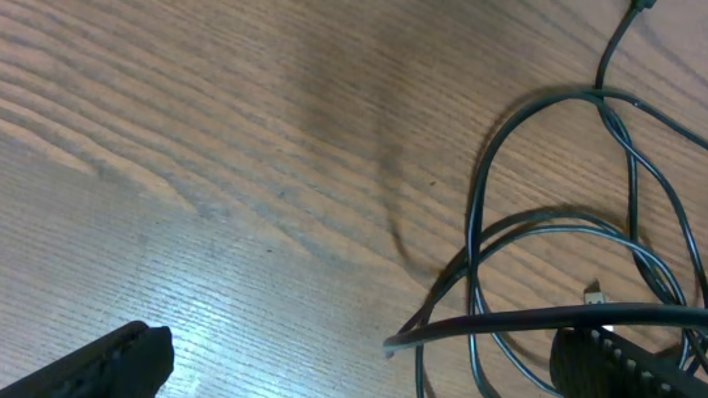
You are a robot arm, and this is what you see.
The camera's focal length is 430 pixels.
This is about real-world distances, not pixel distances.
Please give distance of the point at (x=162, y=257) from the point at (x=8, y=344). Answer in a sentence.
They're about 9.7cm apart.
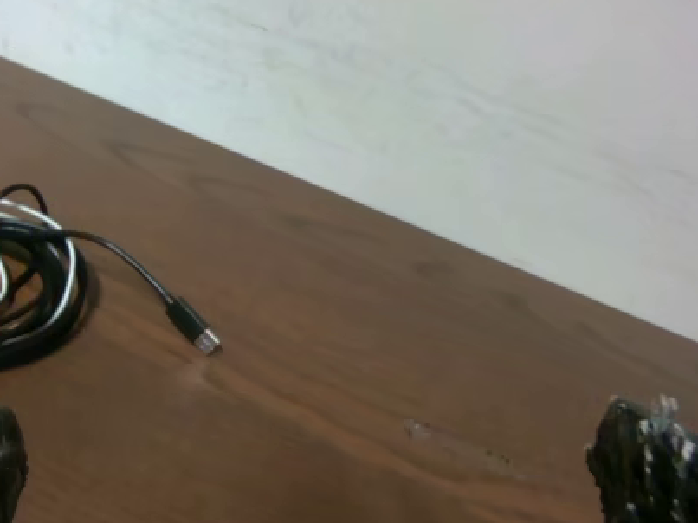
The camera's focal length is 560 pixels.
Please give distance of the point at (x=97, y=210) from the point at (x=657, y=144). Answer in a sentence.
They're about 50.8cm apart.
